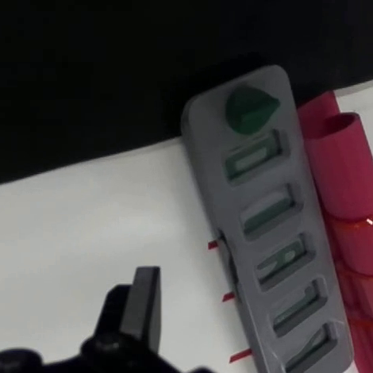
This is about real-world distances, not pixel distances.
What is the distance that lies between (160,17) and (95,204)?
7.2 centimetres

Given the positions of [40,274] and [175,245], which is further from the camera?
[175,245]

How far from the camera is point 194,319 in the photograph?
221 millimetres

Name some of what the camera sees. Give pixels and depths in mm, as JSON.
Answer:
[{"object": "pink roll", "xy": [370, 253], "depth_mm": 238}, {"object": "grey slotted strip", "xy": [283, 236], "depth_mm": 226}]

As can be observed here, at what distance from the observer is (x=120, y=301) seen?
0.135 meters

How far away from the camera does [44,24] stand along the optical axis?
0.181 m

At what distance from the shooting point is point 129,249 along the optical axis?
204mm

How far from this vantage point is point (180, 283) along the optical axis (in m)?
0.217

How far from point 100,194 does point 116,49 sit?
0.051 m

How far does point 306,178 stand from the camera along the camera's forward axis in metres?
0.230

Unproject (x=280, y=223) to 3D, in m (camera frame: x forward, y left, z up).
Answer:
(0.225, -0.039, -0.016)

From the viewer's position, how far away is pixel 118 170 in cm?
19.9

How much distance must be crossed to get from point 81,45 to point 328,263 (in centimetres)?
13.9

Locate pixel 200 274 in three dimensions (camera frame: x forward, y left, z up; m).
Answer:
(0.221, -0.006, -0.036)

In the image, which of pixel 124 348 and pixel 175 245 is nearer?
pixel 124 348

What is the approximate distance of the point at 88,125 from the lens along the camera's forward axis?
0.190m

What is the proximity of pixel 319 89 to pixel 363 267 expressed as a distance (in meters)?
0.082
